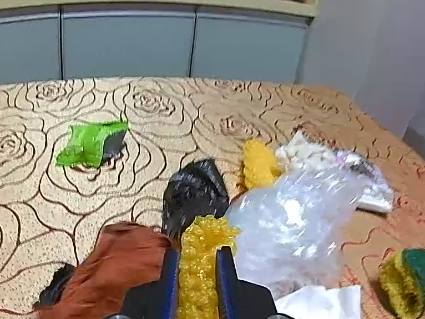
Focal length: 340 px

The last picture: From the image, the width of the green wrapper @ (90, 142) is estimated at 6 cm.
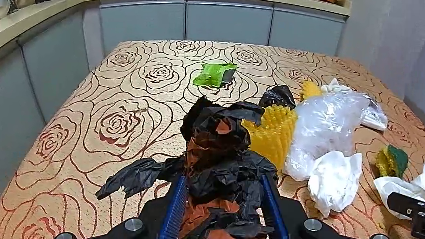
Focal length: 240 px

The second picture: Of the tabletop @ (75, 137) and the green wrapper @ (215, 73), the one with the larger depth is the green wrapper.
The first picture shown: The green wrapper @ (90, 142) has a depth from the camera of 30 cm.
